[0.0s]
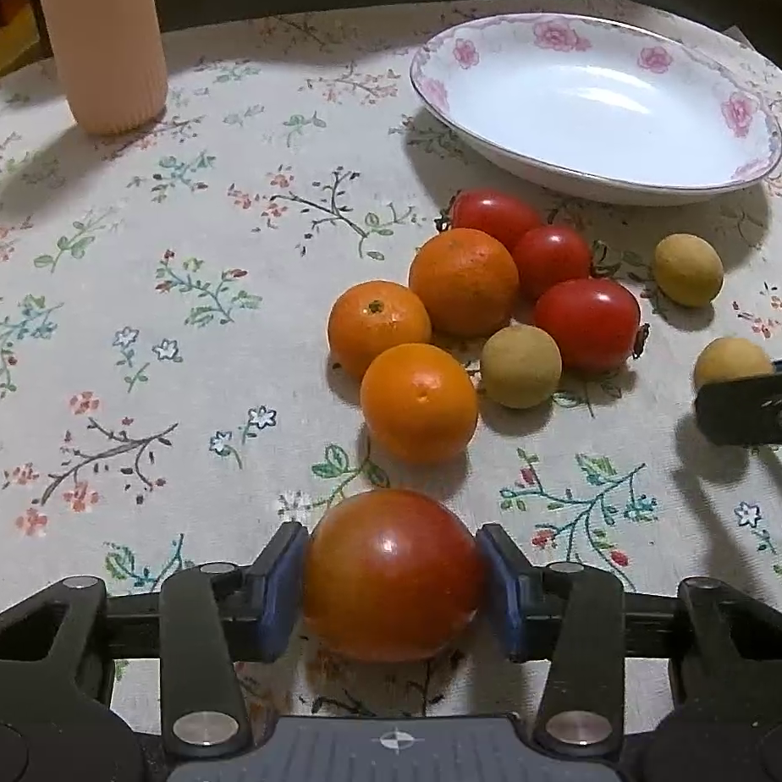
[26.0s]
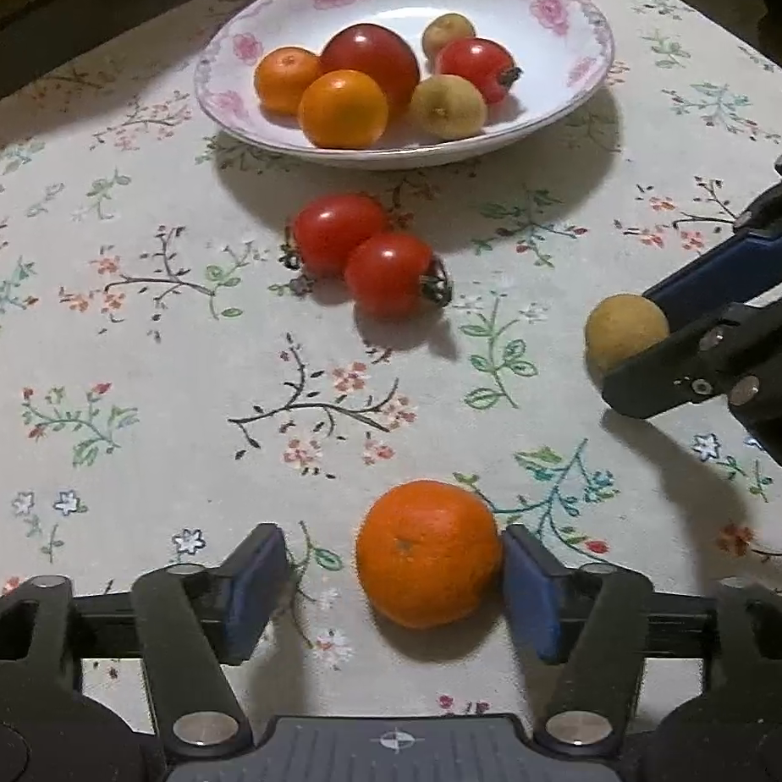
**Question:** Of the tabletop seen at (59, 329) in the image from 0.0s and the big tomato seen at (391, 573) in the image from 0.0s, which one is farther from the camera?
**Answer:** The tabletop

